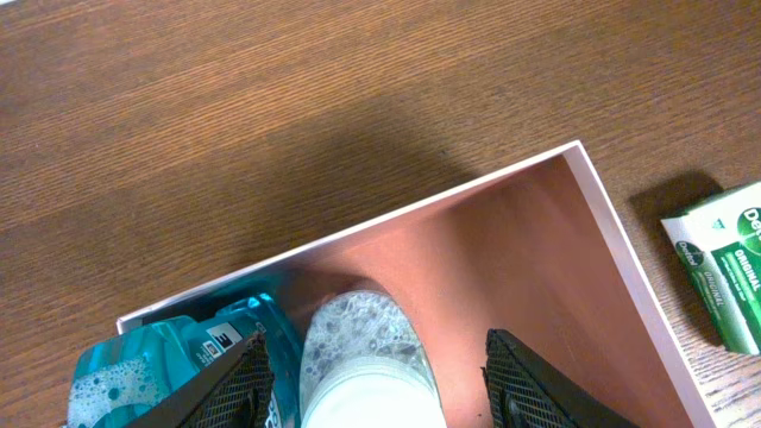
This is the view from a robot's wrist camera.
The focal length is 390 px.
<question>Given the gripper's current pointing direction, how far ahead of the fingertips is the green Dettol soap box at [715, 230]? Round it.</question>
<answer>5 in.</answer>
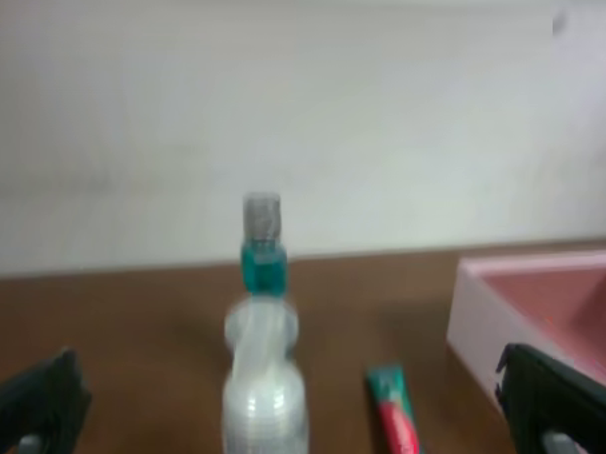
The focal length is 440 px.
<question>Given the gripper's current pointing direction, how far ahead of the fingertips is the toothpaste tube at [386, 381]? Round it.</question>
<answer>8 in.</answer>
